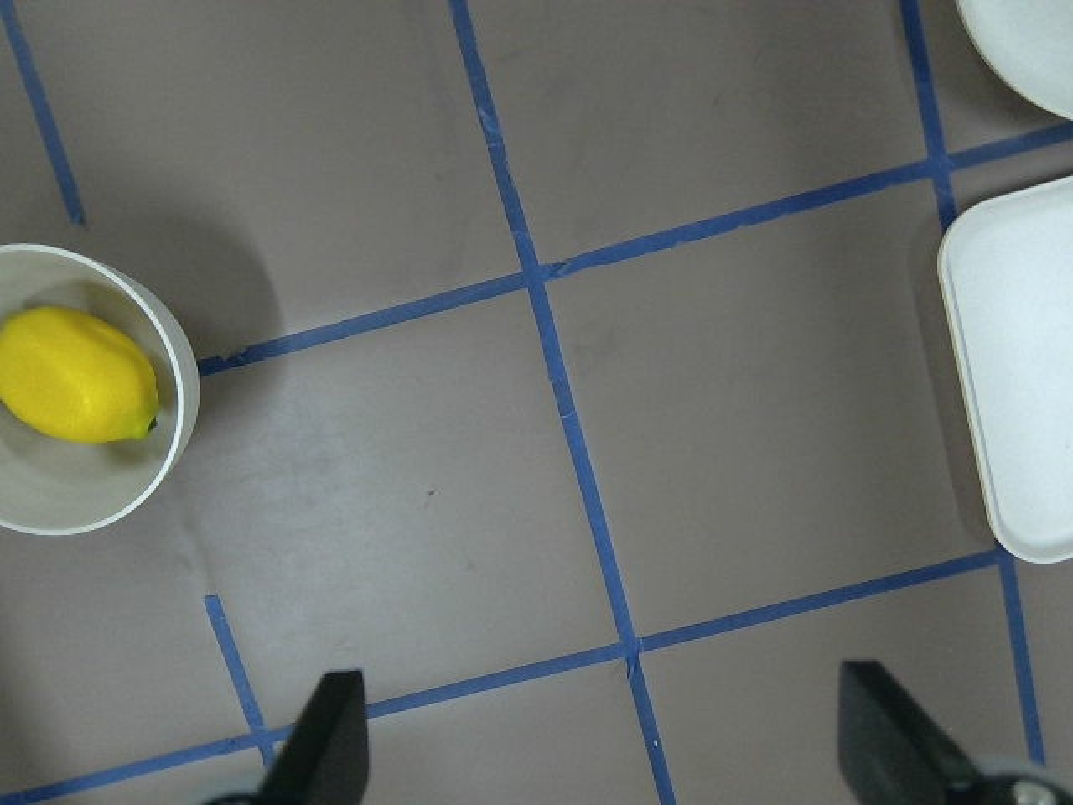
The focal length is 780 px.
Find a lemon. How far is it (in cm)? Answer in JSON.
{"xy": [76, 378], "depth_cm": 40.9}
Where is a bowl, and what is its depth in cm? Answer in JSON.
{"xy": [61, 487], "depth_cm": 44.6}
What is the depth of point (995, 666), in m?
0.497
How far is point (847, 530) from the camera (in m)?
0.481
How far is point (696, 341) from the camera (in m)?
0.461
